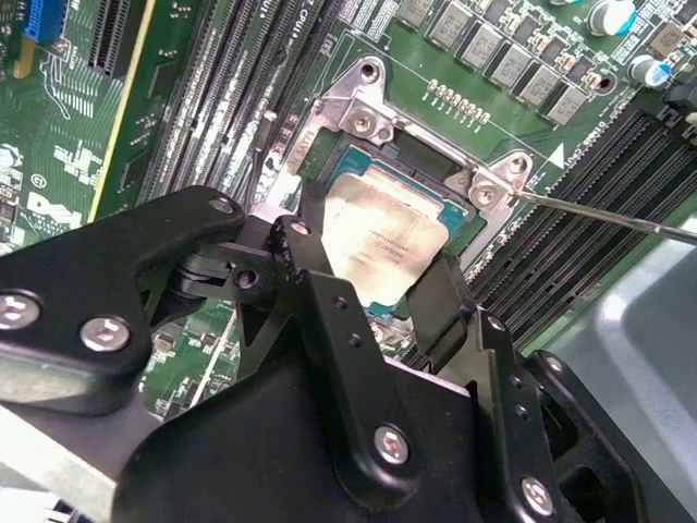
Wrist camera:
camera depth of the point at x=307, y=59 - 12.6 cm.
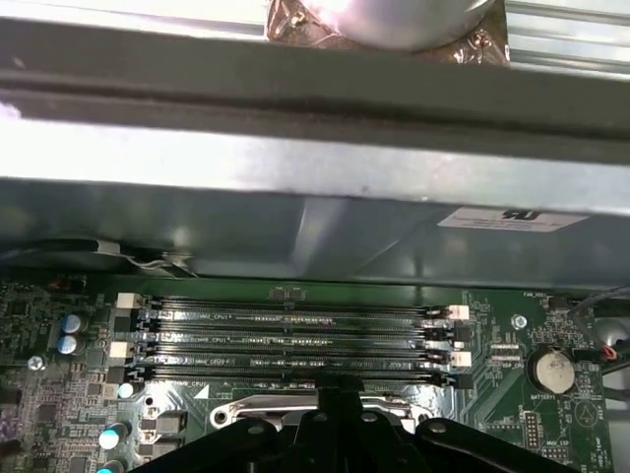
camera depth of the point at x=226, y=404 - 17.8 cm.
